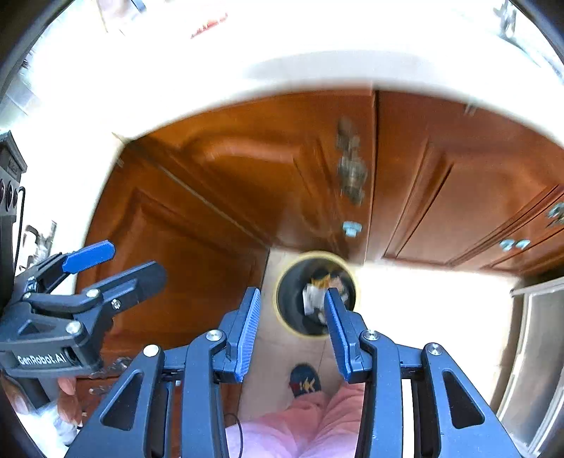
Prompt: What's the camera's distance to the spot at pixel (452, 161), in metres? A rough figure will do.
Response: Maybe 0.21 metres.

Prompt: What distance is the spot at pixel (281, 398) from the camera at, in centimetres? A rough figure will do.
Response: Estimated at 70 centimetres.

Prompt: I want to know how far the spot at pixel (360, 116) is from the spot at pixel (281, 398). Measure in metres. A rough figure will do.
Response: My estimate is 0.90 metres.

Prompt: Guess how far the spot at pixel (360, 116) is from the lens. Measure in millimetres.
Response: Maybe 189 millimetres.

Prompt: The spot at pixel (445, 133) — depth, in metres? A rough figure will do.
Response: I'd say 0.17 metres.

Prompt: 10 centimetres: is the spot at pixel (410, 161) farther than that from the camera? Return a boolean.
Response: True

